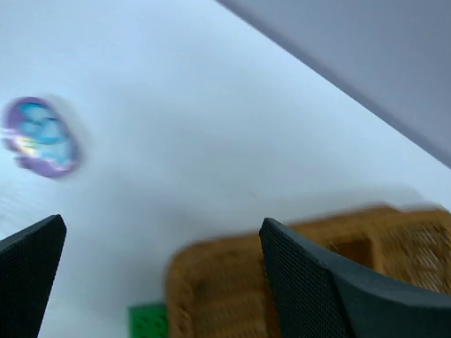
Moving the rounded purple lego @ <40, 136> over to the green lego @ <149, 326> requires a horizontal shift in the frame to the right.
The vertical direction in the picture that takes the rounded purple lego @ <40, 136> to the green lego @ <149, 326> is down.
